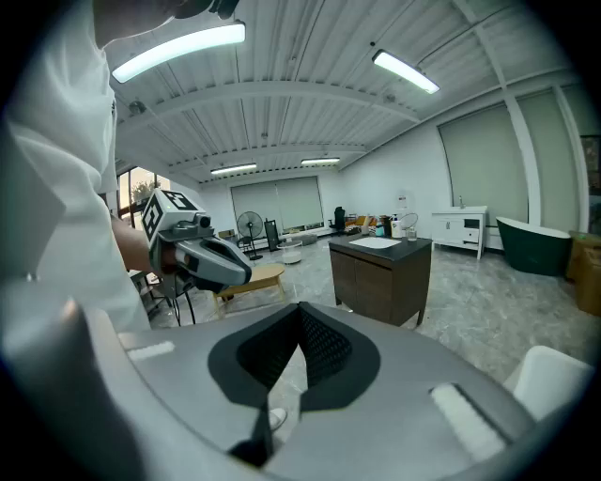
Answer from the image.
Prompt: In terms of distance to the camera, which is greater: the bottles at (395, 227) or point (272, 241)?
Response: point (272, 241)

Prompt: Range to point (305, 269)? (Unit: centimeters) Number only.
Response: 285.0

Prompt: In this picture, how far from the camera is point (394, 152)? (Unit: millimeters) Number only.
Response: 3104

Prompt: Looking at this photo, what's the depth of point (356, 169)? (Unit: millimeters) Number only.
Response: 4802

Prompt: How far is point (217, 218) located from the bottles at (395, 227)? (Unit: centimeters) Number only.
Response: 573.8

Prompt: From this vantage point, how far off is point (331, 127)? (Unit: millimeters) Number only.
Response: 2688

